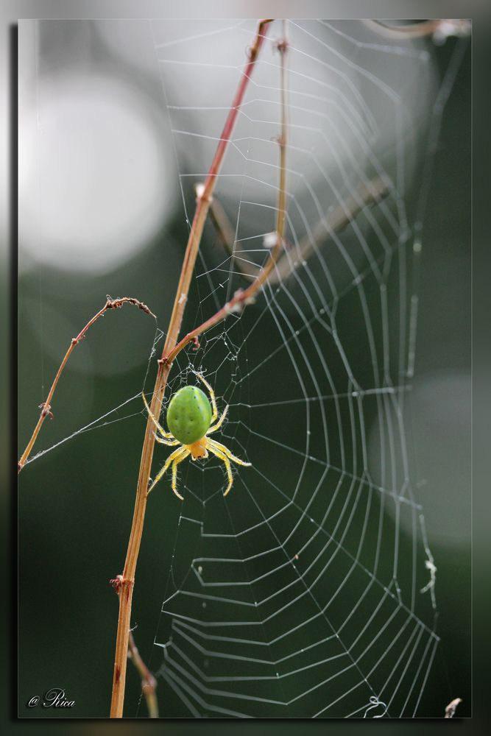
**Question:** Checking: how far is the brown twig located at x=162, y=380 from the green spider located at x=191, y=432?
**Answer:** 0.5 centimetres

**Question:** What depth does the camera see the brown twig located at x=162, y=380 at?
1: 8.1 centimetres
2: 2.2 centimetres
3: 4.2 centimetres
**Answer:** 1

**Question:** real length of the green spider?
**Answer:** 1.2 centimetres

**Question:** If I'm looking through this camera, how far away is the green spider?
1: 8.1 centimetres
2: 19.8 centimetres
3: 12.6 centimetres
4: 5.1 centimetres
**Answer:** 1

